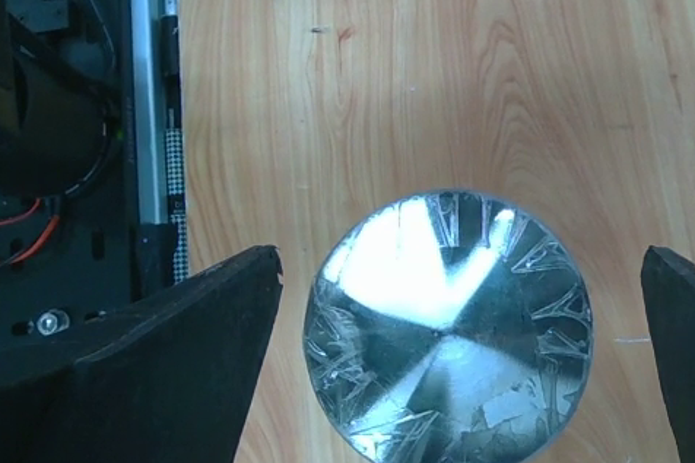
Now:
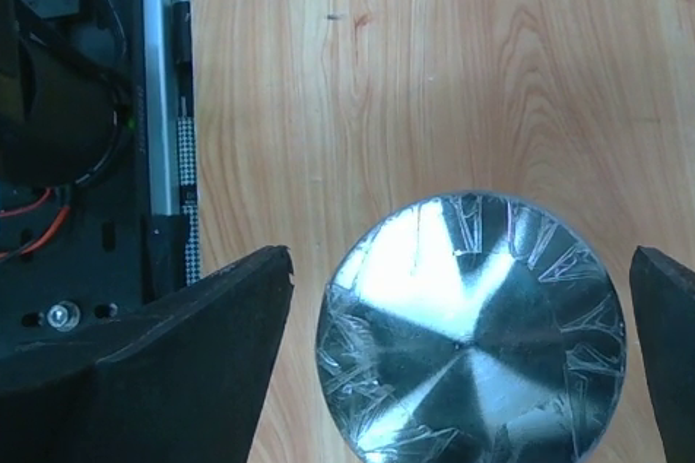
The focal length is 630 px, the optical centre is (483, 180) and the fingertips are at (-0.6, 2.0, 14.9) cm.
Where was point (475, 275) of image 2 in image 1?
[455, 267]
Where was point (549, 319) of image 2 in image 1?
[522, 307]
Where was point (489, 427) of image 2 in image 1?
[467, 408]
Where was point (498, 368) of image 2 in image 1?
[475, 353]
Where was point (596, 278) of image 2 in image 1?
[564, 268]
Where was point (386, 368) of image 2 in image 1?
[370, 356]
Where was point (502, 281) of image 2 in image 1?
[479, 272]
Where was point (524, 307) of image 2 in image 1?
[499, 296]
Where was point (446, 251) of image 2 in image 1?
[426, 246]
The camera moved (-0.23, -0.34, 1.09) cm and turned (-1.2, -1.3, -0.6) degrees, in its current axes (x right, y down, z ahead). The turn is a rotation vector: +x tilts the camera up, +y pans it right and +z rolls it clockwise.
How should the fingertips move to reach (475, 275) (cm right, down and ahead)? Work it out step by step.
Match in image 1: (455, 267)
Lens distortion: small
Without the rotation = (455, 267) rotated by (1.2, 1.3, 0.6) degrees = (469, 253)
Shift in y = 253 − 275 = -22 px
Pixels from centre = 253 − 180 = 73 px
Depth = (focal length × move down − pixels from centre × move ahead) ÷ shift = (630 × (-0.34) − 73 × 1.09) ÷ (-22) = (-214.2 − 79.57) ÷ (-22) = -293.77 ÷ (-22) = 13.4 cm
Right of the camera = (x − centre x) × depth ÷ focal length = (475 − 483) × 13.4 ÷ 630 = -0.2 cm
Down from the camera = (y − centre y) × depth ÷ focal length = (275 − 180) × 13.4 ÷ 630 = 2.0 cm
From the fingertips = (right, down, depth) − fingertips = (-0.2, 2.0, 13.4) − (-0.6, 2.0, 14.9) = (0.4, 0.0, -1.5) cm
Between the fingers? maybe
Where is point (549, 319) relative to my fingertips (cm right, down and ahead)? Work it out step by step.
Match in image 1: (522, 307)
Lens distortion: small
Without the rotation = (522, 307) rotated by (1.2, 1.3, 0.6) degrees = (535, 294)
Shift in y = 294 − 319 = -25 px
Pixels from centre = 294 − 180 = 114 px
Depth = (focal length × move down − pixels from centre × move ahead) ÷ shift = (630 × (-0.34) − 114 × 1.09) ÷ (-25) = (-214.2 − 124.26) ÷ (-25) = -338.46 ÷ (-25) = 13.5 cm
Right of the camera = (x − centre x) × depth ÷ focal length = (549 − 483) × 13.5 ÷ 630 = 1.4 cm
Down from the camera = (y − centre y) × depth ÷ focal length = (319 − 180) × 13.5 ÷ 630 = 3.0 cm
From the fingertips = (right, down, depth) − fingertips = (1.4, 3.0, 13.5) − (-0.6, 2.0, 14.9) = (2.0, 1.0, -1.4) cm
Between the fingers? maybe
